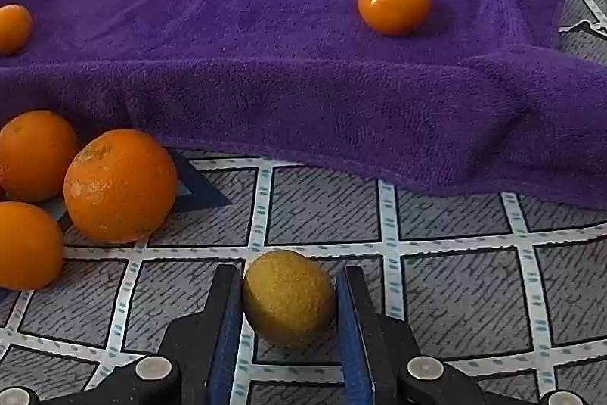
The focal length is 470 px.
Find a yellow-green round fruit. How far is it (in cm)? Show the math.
Pixel: (288, 297)
Opposite edges: (289, 250), (289, 347)
Span in pixels = 347 - 250 = 97 px
Real span ≈ 2.4 cm
Depth = focal length × real span / span in pixels = 470 × 2.4 / 97 = 11.6 cm
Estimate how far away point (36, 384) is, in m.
0.120
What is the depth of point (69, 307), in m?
0.141
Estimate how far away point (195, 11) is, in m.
0.251
